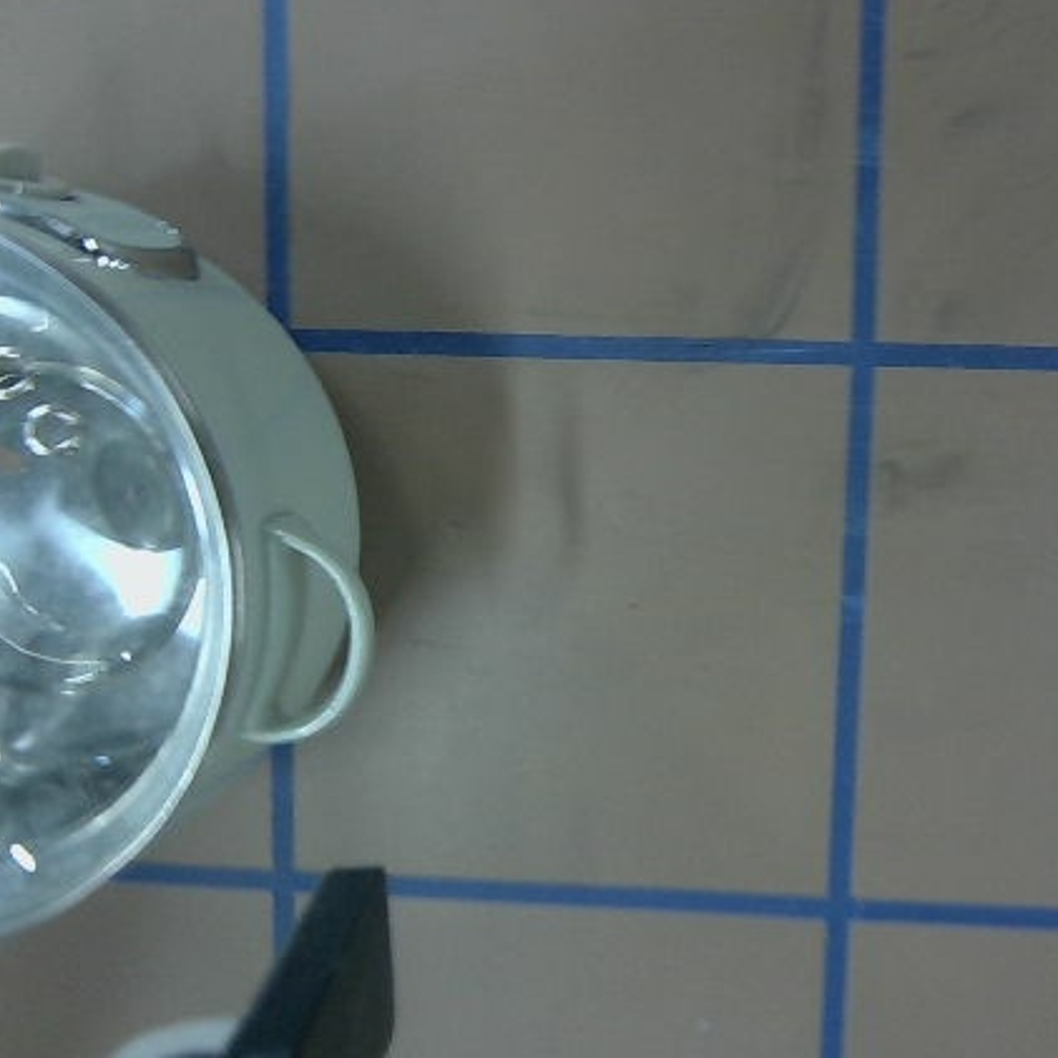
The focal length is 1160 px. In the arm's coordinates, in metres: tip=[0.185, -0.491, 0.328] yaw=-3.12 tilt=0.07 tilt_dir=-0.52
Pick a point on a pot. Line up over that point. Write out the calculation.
Pot: at (104, 599)
Spot straight below the gripper: (728, 548)
Error right in the picture ≈ -0.234 m
Error up in the picture ≈ -0.008 m
Picture right, in the arm's axes = (cos(yaw), sin(yaw)) = (cos(-3.12), sin(-3.12)) = (-1.000, -0.022)
Picture up, in the arm's axes = (-sin(yaw), cos(yaw)) = (0.022, -1.000)
Move = error right × picture right + error up × picture up = -0.234 × (-1.000, -0.022) + (-0.008) × (0.022, -1.000) = (0.234, 0.013) m
Goal = tip + move = (0.185, -0.491) + (0.234, 0.013) = (0.419, -0.478) m
Distance to move = √(0.234² + 0.013²) = 0.234 m
Lined up to begin with (within 0.02 m)? 0.234 ≥ 0.02, so no
